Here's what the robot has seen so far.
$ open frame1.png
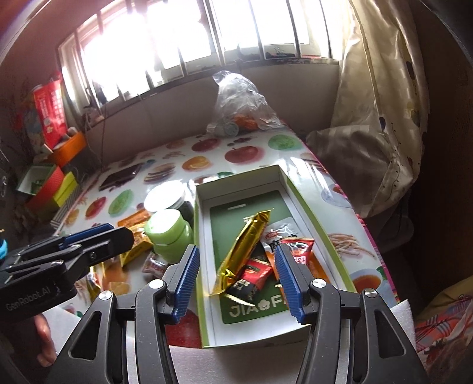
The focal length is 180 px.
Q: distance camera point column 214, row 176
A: around 376 millimetres
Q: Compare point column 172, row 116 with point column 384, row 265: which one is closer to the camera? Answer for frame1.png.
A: point column 384, row 265
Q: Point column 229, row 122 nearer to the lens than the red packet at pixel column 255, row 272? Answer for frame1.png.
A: no
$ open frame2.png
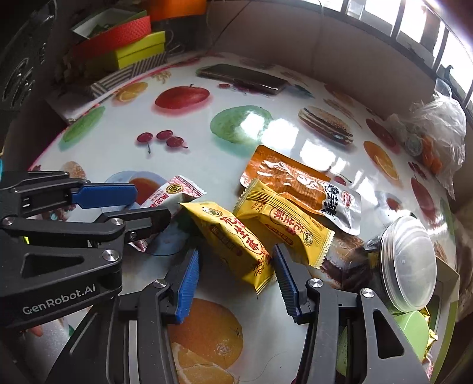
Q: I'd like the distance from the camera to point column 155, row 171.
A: around 162 millimetres
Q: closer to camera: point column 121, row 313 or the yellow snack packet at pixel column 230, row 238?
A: point column 121, row 313
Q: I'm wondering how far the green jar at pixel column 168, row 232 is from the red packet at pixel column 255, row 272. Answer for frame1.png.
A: around 108 millimetres
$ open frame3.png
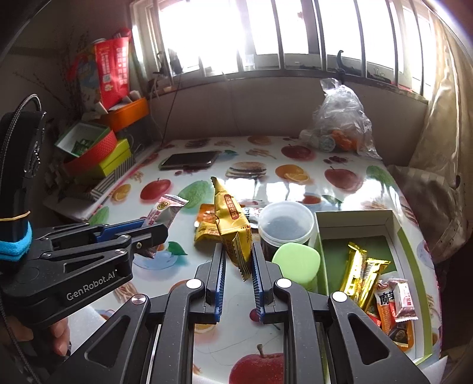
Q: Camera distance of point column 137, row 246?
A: around 120 millimetres
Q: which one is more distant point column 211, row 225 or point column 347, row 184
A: point column 347, row 184
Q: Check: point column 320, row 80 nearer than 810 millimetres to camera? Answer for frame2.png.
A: yes
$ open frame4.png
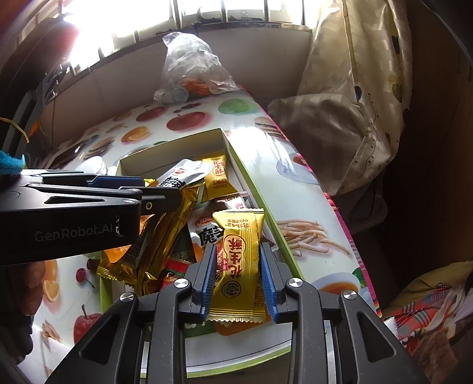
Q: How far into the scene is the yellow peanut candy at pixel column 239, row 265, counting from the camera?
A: around 105 millimetres
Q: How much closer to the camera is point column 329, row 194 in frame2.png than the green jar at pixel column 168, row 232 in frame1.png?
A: 41 millimetres
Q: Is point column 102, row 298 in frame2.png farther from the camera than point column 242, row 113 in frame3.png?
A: no
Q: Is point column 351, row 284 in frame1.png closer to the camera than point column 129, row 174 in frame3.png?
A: yes
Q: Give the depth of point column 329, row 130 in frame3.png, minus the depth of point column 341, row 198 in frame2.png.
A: 259 millimetres
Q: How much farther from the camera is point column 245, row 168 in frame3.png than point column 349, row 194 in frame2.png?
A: 266 millimetres
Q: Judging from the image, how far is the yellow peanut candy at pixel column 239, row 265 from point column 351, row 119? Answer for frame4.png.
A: around 512 millimetres
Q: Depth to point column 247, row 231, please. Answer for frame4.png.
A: around 115 millimetres
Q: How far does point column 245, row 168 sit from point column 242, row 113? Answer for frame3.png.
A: around 270 millimetres
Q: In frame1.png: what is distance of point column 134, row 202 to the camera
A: around 377 millimetres
